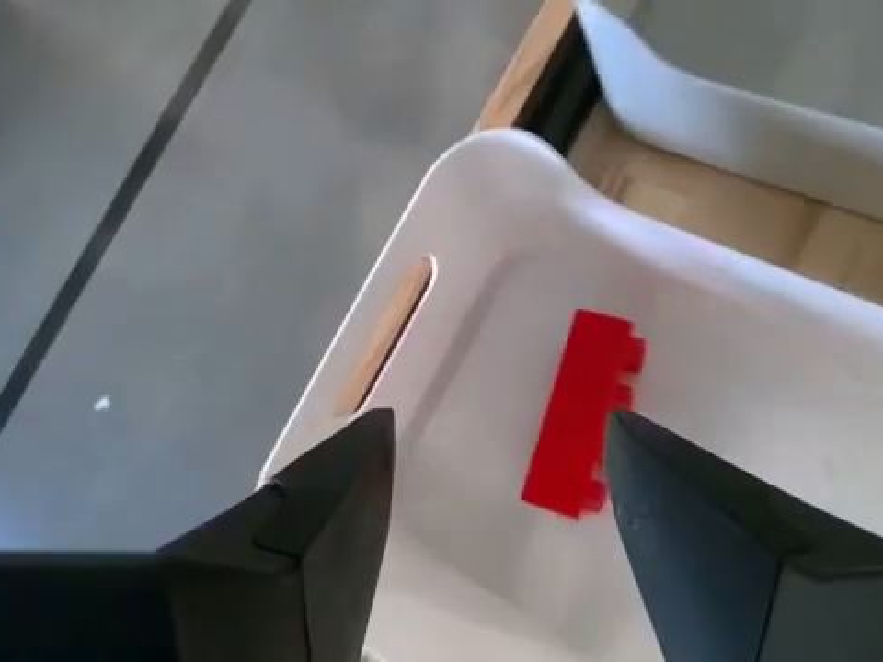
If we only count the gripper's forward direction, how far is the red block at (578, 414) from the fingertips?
about 7.1 centimetres
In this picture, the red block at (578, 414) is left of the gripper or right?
right
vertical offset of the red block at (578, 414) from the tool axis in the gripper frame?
down: 3.1 centimetres
